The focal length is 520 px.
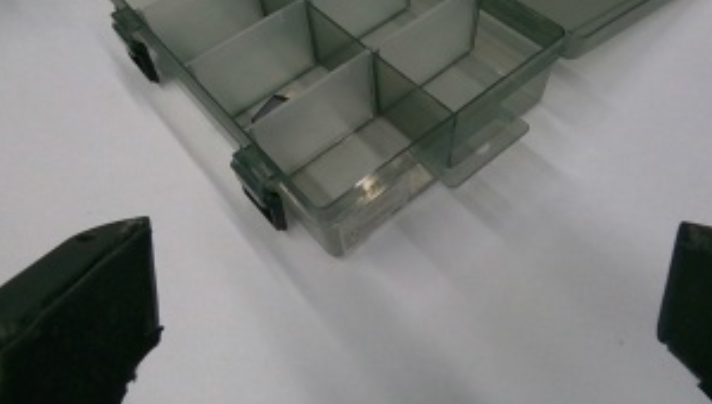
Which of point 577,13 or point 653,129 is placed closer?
point 653,129

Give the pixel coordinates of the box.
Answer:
[328,62]

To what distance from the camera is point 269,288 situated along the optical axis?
8.16 inches

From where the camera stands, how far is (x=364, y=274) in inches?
8.15

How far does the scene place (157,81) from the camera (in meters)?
0.267

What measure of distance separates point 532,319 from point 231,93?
0.164 metres

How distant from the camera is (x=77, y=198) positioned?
24.0 centimetres

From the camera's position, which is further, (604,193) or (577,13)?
(577,13)

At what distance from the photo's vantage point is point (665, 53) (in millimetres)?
254

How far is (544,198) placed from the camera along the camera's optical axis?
0.218 m

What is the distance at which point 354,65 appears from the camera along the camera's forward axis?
0.212 m

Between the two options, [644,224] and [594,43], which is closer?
[644,224]

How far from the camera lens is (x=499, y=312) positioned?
194 millimetres

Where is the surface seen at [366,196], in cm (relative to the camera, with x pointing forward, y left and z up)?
(18.0, -0.4, 0.2)

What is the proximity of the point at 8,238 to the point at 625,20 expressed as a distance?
1.027 feet

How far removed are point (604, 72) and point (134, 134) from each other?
0.771 ft

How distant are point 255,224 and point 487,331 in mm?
105

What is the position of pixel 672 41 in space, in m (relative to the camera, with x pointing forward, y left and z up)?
(0.258, -0.160, 0.081)
